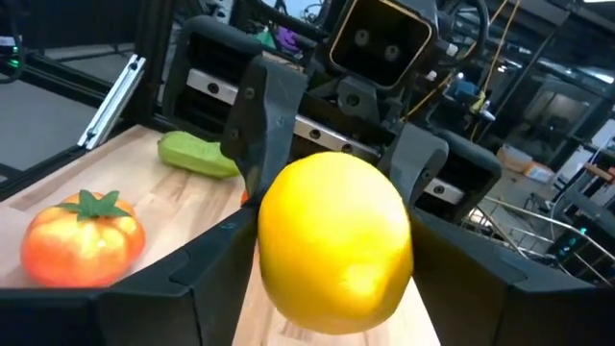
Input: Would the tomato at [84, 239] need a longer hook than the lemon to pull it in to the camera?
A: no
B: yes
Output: B: yes
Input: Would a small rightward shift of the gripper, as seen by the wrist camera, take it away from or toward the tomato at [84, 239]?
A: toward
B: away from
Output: B: away from
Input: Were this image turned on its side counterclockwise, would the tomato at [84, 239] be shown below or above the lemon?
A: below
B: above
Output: A: below
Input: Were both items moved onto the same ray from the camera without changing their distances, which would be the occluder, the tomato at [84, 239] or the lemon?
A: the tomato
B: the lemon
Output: B: the lemon
